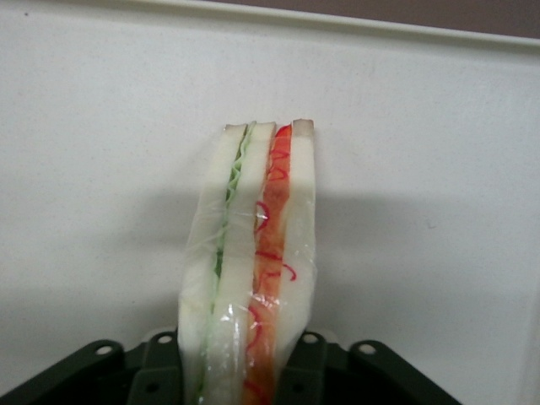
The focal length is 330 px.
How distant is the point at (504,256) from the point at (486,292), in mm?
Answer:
26
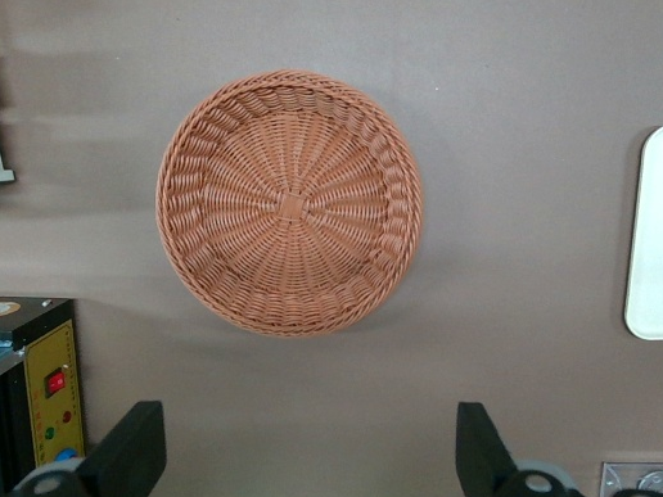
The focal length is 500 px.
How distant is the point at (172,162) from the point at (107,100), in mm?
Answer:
125
